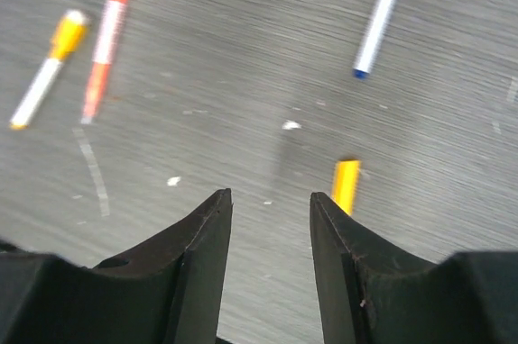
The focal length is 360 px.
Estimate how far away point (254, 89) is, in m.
0.27
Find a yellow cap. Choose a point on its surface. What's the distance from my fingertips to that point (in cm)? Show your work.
Where the fingertips would meet: at (269, 198), depth ~ 14.9 cm
Yellow cap: at (72, 28), depth ~ 27.5 cm
Forward = object depth - fingertip depth = 27.5 - 14.9 = 12.6 cm
Right of the fingertips ~ -15.6 cm
Down from the fingertips ~ -11.8 cm
Straight-line distance = sqrt(forward**2 + right**2 + down**2) = sqrt(12.6**2 + (-15.6)**2 + (-11.8)**2) = 23.3 cm
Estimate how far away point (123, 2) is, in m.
0.27
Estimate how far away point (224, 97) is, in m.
0.27
